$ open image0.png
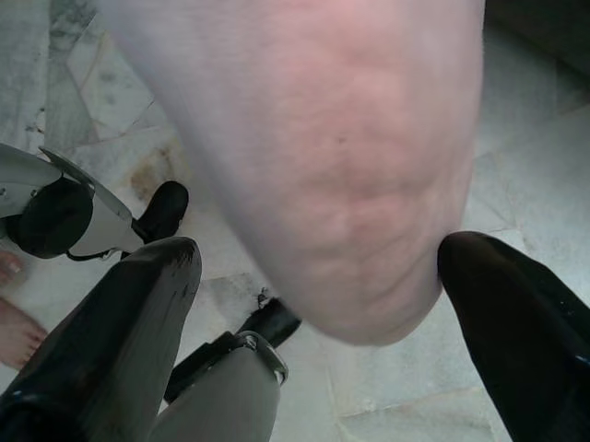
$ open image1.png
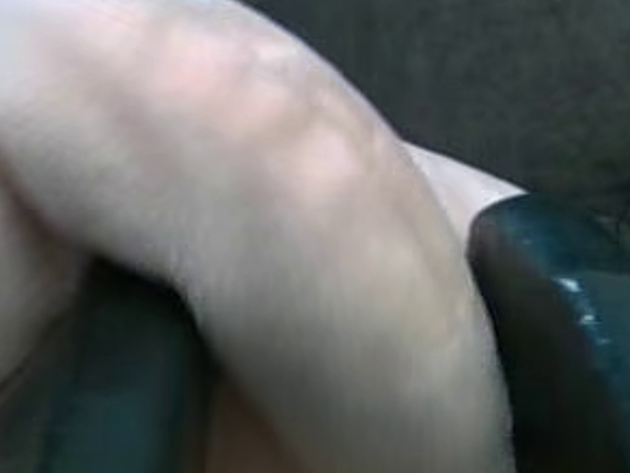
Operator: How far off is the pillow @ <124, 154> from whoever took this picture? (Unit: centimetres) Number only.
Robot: 6.7
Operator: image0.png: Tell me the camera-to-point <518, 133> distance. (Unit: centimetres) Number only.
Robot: 64.2
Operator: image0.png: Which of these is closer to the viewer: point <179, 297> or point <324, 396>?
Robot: point <179, 297>
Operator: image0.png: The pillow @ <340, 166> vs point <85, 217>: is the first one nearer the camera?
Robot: Yes.
